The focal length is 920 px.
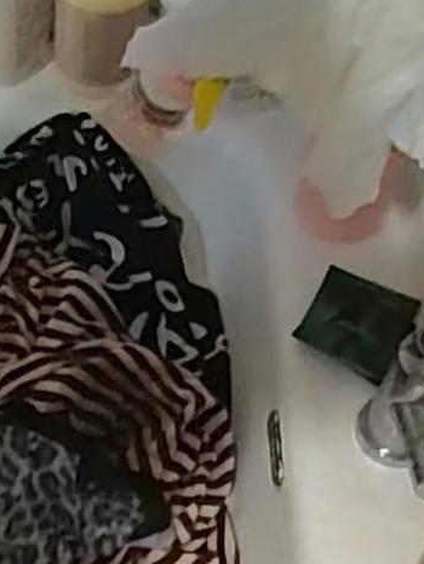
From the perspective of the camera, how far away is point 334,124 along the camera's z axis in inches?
15.59

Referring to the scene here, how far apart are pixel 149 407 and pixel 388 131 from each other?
1.173 feet

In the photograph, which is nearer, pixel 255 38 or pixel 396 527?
pixel 255 38

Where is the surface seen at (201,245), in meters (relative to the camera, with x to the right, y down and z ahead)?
(-0.009, -0.032, 0.810)

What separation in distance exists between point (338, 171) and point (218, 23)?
8.3 centimetres

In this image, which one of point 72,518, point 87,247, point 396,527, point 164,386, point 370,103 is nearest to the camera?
point 370,103

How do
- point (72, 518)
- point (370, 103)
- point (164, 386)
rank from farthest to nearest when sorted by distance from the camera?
point (164, 386), point (72, 518), point (370, 103)

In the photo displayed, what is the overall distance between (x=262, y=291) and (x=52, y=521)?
25.6cm

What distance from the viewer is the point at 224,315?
783mm

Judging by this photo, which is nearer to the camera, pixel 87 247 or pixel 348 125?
pixel 348 125

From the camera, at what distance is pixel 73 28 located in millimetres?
730

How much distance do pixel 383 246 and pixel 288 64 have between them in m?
0.331

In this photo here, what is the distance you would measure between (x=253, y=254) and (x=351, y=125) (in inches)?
15.50

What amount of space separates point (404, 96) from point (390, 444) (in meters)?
0.271

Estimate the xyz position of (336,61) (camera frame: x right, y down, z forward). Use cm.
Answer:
(5.1, -9.1, 38.4)

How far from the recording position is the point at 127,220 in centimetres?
79.2

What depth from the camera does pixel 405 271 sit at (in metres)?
0.706

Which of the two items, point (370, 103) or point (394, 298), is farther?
point (394, 298)

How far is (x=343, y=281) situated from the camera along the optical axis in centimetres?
66.2

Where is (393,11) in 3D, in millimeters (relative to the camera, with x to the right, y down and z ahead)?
(69, -104, 361)

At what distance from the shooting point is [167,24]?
1.352 ft

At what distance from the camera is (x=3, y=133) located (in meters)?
0.761

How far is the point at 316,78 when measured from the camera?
39.3 centimetres
